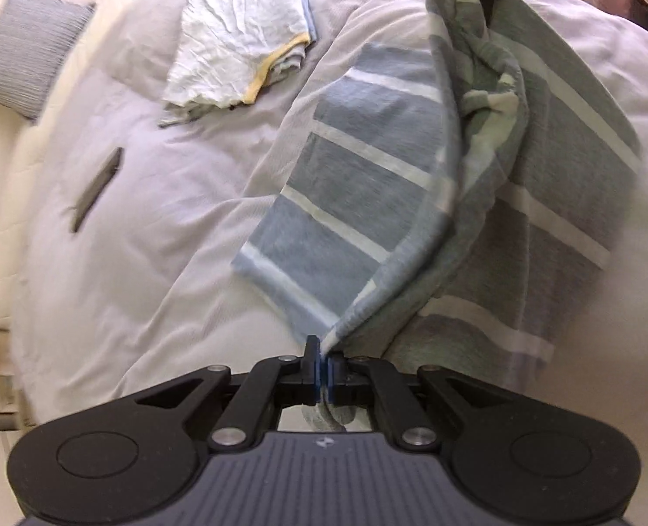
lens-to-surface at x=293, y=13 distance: 299 mm
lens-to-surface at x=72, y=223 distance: 430 mm
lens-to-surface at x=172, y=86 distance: 385 mm
